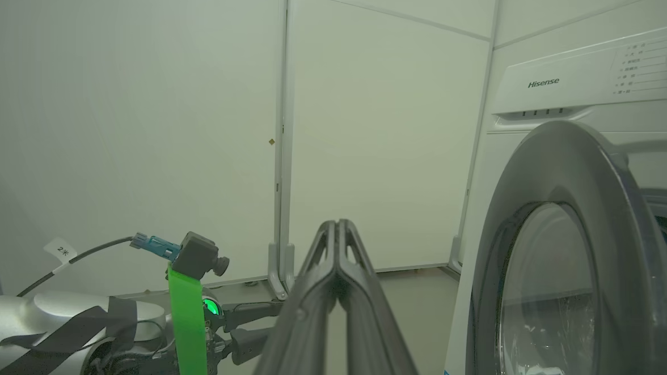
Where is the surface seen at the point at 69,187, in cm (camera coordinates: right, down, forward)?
(-96.0, -0.1, 100.4)

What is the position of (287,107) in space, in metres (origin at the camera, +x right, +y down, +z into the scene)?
(-0.186, -0.328, 1.150)

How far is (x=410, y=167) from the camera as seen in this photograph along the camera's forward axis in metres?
1.38

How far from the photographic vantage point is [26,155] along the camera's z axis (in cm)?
90.5

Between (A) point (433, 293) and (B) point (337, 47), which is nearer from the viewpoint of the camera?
(B) point (337, 47)

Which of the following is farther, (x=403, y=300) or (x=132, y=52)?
(x=403, y=300)

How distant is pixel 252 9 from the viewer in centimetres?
109.6

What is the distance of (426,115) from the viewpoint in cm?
134.9

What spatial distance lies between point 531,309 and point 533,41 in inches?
35.36

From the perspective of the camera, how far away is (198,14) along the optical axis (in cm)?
104.1

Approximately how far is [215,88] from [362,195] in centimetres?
77.0

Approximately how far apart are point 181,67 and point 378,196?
3.214ft

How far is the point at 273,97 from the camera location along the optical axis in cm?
118.1

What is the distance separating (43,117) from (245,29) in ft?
2.41

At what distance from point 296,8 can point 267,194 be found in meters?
0.76

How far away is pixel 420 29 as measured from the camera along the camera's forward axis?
1.25 m

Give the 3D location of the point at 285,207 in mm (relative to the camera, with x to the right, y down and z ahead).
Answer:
(-212, 88, 1242)

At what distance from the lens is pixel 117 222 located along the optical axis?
1079 mm

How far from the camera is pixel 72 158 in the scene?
965 mm

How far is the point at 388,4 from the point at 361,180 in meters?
0.76
